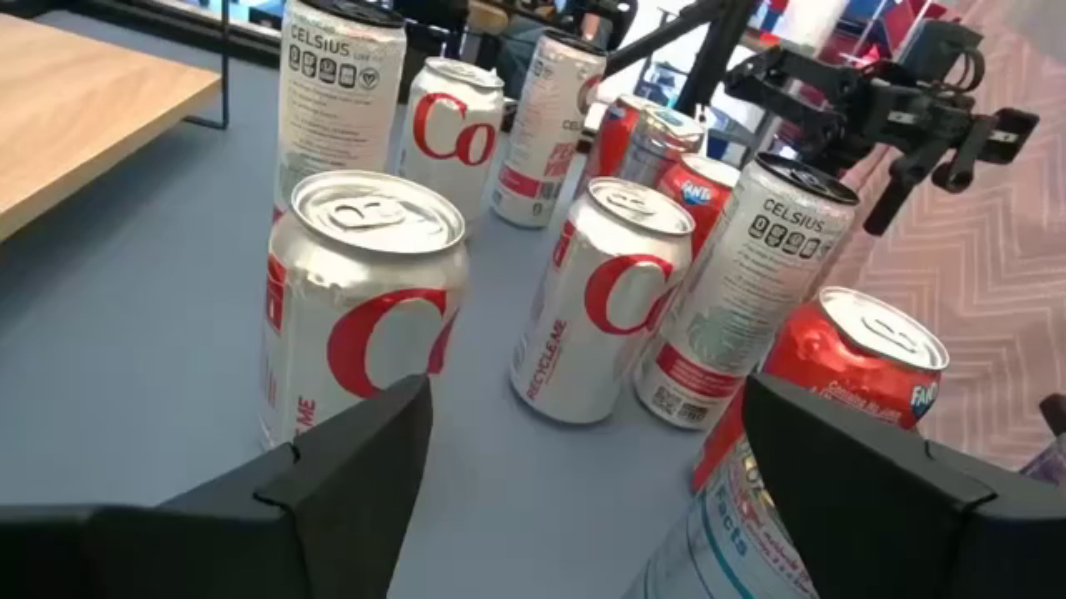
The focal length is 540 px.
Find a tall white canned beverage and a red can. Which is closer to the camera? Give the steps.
Tall white canned beverage: at (342, 34), depth ≈ 25.3 cm
Red can: at (856, 351), depth ≈ 20.7 cm
Comparison: 20.7 < 25.3
Closer to the camera: red can
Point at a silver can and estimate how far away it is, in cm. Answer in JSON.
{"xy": [783, 225], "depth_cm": 25.2}
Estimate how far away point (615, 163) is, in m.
0.484
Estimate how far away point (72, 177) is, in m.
0.269
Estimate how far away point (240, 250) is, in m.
0.322
